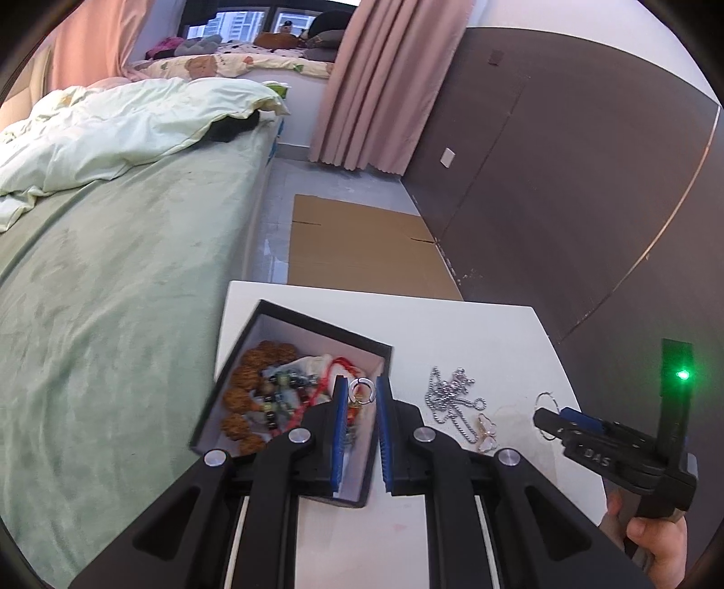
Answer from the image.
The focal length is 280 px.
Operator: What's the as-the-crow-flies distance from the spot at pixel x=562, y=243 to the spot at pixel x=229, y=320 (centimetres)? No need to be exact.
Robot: 86
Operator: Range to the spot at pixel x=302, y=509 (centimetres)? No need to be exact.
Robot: 16
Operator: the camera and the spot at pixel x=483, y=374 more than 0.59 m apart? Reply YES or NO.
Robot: NO
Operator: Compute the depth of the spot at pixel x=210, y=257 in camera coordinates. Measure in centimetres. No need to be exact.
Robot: 29
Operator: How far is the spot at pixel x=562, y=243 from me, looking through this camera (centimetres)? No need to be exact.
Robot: 65
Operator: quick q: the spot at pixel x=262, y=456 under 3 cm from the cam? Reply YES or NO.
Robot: NO
